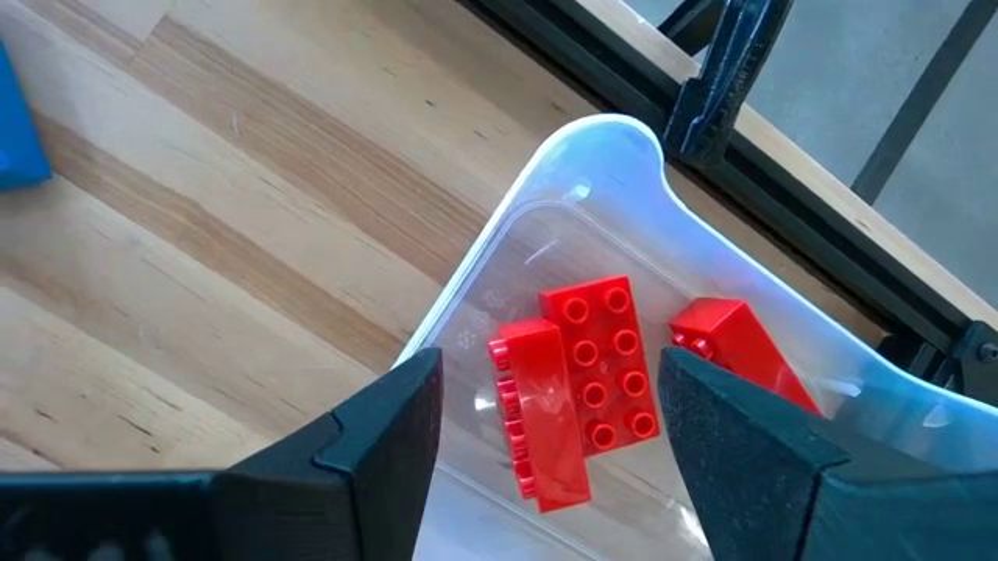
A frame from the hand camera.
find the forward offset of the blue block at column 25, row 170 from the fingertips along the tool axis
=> To be level with the blue block at column 25, row 170, the gripper must still advance 7.4 centimeters.
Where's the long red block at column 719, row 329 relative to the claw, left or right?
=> Relative to my fingers, the long red block at column 719, row 329 is on my right.
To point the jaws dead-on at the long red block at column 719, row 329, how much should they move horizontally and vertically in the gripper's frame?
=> The in-plane displacement from the gripper axis to the long red block at column 719, row 329 amounts to 6.7 centimeters right and 2.6 centimeters down.
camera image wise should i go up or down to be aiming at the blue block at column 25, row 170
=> In image space, the end effector points at the blue block at column 25, row 170 after moving up.
